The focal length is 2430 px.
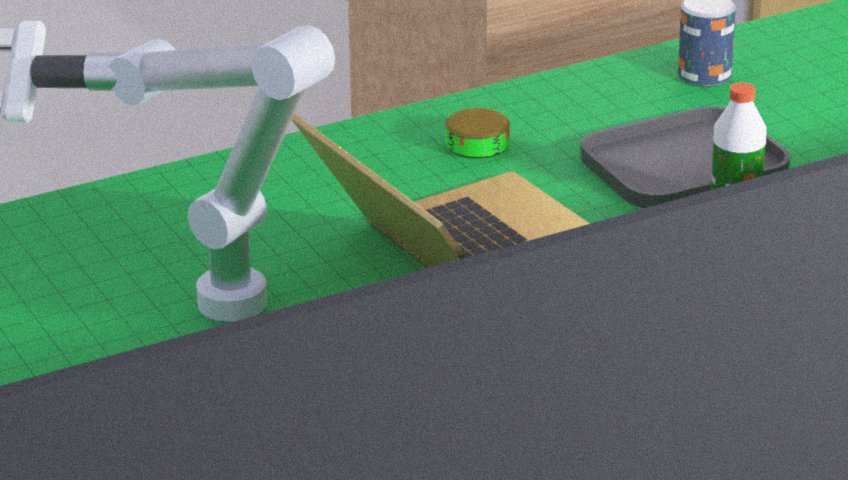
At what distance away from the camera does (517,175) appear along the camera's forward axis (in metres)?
3.087

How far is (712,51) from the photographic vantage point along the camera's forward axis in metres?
3.300

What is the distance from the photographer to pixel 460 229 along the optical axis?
2965 millimetres

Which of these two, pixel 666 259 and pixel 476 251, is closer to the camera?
pixel 666 259

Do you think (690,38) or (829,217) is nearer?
(829,217)

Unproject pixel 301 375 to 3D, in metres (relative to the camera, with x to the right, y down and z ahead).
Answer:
(-0.123, 0.136, 2.445)

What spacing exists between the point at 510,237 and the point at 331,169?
0.762 ft

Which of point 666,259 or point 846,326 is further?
point 846,326

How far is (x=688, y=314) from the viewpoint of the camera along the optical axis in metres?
2.665

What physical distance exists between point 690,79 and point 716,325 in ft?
2.332

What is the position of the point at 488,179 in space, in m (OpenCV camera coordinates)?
(0.082, -0.077, 3.078)

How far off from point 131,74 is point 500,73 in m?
1.408

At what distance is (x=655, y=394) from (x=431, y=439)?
283mm

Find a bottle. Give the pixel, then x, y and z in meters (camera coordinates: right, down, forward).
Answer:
(738, 140), at (0.379, -0.120, 2.928)

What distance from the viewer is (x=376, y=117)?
3.260 meters

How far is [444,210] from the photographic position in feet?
9.864

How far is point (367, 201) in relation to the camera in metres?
2.886

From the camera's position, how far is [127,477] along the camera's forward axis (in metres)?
2.397
